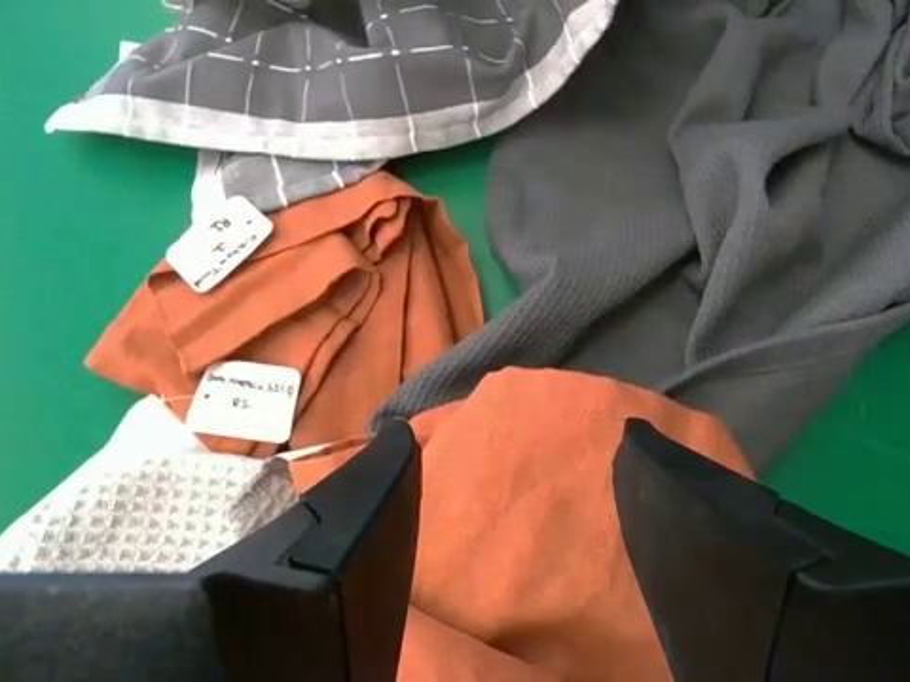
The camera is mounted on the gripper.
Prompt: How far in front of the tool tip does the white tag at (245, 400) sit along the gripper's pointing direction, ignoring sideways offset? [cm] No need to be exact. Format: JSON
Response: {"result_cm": 16}

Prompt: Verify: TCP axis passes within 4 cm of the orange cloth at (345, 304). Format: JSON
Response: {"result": false}

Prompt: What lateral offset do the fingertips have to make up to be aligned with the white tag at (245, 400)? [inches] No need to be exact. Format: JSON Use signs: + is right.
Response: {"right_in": -4}

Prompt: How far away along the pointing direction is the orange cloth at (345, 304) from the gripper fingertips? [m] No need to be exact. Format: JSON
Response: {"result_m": 0.19}

